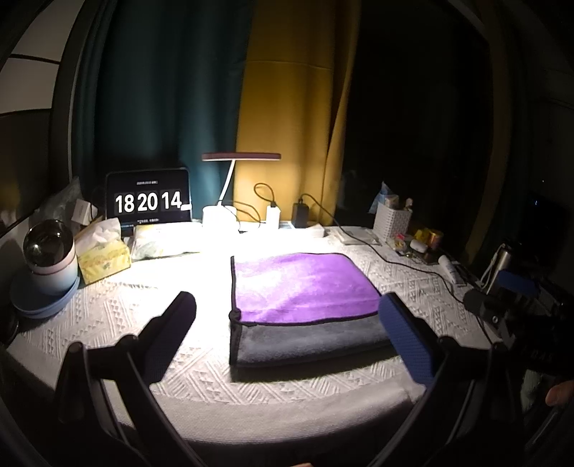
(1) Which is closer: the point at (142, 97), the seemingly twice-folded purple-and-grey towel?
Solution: seemingly twice-folded purple-and-grey towel
